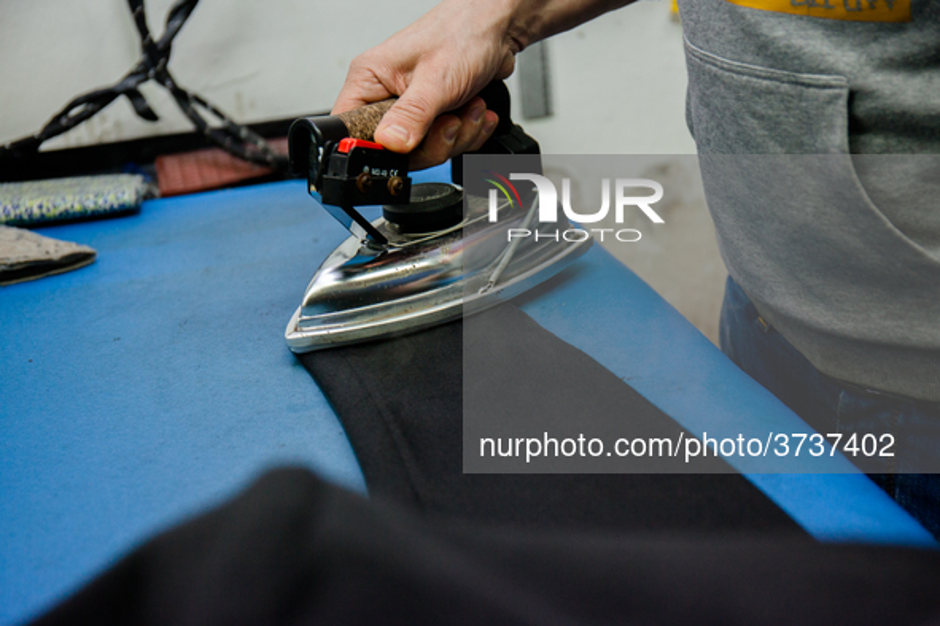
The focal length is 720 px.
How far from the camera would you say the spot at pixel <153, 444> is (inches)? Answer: 14.5 inches
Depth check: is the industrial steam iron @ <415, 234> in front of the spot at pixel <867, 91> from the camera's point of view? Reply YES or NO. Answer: NO
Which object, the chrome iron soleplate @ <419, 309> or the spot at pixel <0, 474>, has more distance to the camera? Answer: the chrome iron soleplate @ <419, 309>
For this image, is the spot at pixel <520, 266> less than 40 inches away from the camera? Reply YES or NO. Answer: YES
